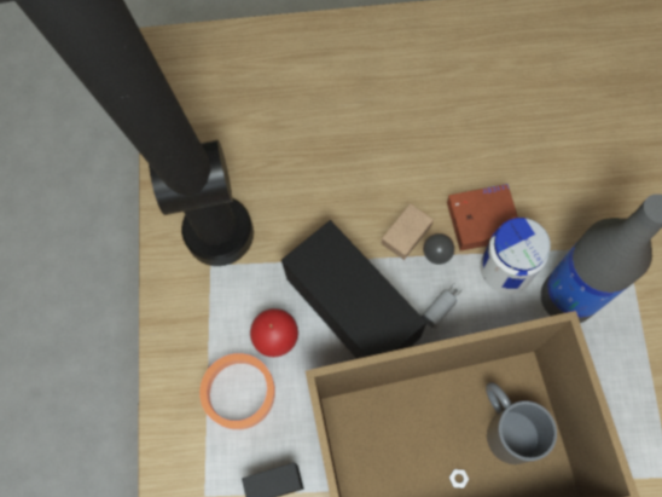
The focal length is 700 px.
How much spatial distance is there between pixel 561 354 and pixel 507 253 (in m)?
0.134

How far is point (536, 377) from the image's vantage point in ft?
2.965

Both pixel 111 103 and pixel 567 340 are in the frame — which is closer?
pixel 111 103

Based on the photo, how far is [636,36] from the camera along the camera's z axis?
42.50 inches

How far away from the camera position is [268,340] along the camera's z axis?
2.884 ft

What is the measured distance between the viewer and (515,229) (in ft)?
2.840

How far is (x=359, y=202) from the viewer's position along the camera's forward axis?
1000mm

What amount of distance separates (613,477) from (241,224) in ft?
1.785

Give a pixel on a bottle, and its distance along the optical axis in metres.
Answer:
[605, 260], 0.742 metres

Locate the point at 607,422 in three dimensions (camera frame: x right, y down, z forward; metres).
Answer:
(0.283, 0.179, 0.721)

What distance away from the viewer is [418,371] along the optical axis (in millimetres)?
866

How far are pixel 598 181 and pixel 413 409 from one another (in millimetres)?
419

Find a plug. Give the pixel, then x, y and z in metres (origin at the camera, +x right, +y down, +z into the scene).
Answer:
(440, 307), at (0.142, 0.077, 0.913)

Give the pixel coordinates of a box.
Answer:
[352,294]

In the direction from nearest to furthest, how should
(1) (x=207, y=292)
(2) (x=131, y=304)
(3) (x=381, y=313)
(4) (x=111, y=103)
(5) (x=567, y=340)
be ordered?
(4) (x=111, y=103) < (5) (x=567, y=340) < (3) (x=381, y=313) < (1) (x=207, y=292) < (2) (x=131, y=304)

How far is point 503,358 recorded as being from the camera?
2.997 ft

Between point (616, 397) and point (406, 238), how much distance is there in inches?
13.23

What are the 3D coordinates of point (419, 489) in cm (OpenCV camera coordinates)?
(10.9, 29.4, 86.3)

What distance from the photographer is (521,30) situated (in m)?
1.090
